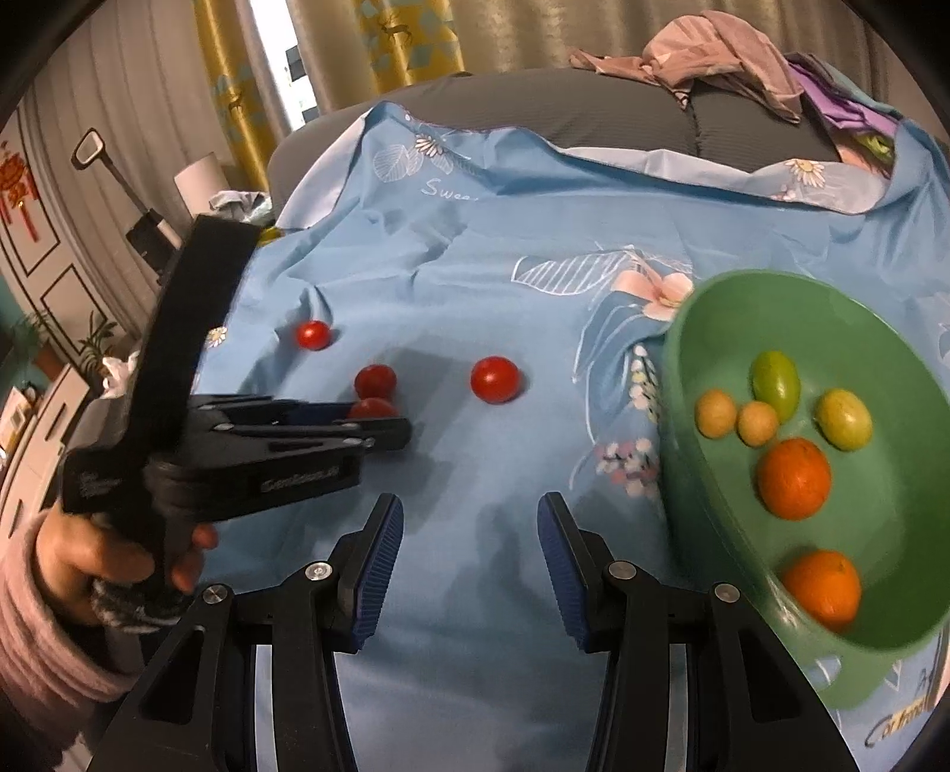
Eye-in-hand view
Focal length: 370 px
Operator: What would you say the width of the brighter red tomato at pixel <496, 376> is?
[a] 1.7cm
[b] 3.0cm
[c] 5.3cm
Robot: [b] 3.0cm
Operator: How far apart are the brighter red tomato at pixel <496, 376> and the green bowl at pixel <711, 534> in real space, point to point?
[a] 9.1cm
[b] 14.6cm
[c] 5.7cm
Robot: [b] 14.6cm
Operator: the green bowl or the brighter red tomato at pixel <496, 376> nearer to camera
[a] the green bowl
[b] the brighter red tomato
Robot: [a] the green bowl
